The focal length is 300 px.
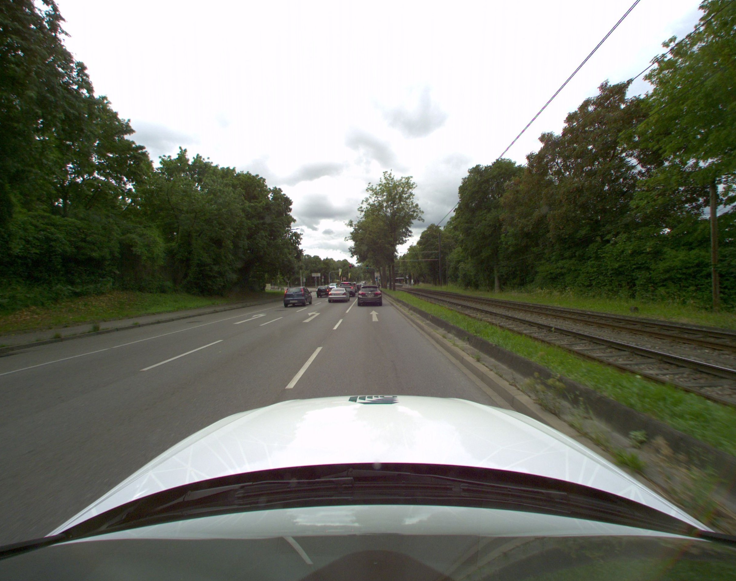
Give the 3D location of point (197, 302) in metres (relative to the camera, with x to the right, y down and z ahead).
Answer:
(-13.69, 0.95, 23.83)

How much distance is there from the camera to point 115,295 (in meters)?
18.1

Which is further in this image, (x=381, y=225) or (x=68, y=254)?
(x=381, y=225)

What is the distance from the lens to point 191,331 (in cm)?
1111

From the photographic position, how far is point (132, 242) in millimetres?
18549

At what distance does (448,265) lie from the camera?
200ft

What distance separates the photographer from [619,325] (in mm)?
9689

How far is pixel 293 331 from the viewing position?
10.1 meters

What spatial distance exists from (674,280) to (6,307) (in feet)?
94.8

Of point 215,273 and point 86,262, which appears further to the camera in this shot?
point 215,273

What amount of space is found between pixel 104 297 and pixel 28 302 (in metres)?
4.23

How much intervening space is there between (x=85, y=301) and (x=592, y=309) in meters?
26.2

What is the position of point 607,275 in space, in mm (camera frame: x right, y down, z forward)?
(14332, -886, 17684)

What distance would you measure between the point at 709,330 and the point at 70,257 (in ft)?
88.3

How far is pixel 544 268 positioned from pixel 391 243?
18.7m

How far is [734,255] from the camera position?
427 inches

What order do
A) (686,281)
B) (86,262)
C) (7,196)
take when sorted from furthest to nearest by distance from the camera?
(86,262)
(686,281)
(7,196)

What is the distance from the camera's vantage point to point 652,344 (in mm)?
7435

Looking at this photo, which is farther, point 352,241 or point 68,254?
point 352,241

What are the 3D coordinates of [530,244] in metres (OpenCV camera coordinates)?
(16.80, -4.73, 30.43)

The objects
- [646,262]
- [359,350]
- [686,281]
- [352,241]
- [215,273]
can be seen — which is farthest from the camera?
[352,241]

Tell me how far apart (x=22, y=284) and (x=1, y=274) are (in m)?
1.21

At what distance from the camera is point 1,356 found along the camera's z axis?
26.6 ft
